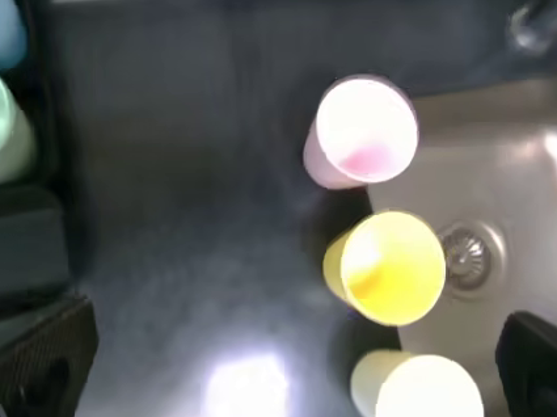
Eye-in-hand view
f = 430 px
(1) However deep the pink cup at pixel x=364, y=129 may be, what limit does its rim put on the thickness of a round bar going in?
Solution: Approximately 6.6 cm.
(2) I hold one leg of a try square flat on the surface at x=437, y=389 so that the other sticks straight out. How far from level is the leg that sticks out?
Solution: Approximately 66°.
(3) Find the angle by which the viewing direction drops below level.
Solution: Approximately 74°.
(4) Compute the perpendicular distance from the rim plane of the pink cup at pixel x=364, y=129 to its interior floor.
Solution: Approximately 8.4 cm.
